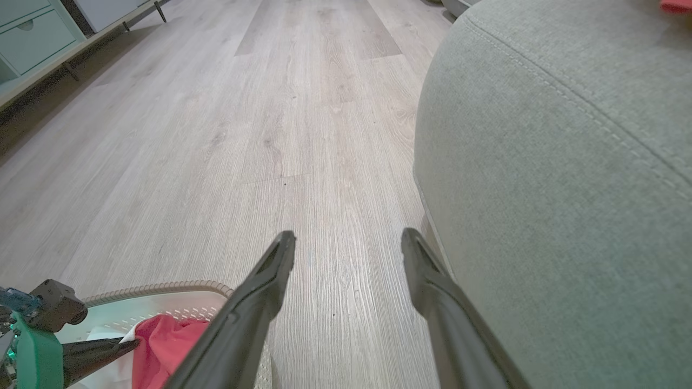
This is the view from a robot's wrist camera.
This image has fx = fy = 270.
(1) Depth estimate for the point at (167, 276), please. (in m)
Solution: 0.520 metres
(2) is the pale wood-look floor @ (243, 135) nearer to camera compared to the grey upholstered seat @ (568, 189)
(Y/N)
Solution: N
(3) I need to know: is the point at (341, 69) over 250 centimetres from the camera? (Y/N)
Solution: N
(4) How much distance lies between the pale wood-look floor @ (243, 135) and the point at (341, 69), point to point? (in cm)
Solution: 49.1 centimetres
